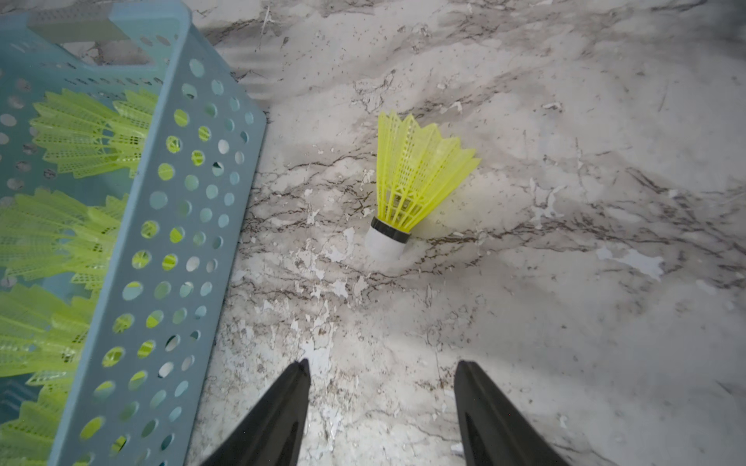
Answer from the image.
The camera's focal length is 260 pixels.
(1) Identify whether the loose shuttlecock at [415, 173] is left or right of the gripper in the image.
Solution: right
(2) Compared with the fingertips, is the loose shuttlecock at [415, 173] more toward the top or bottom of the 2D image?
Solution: top
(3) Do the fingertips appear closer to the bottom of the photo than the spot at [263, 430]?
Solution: no
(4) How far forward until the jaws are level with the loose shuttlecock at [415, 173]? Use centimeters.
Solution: 7.3 centimeters
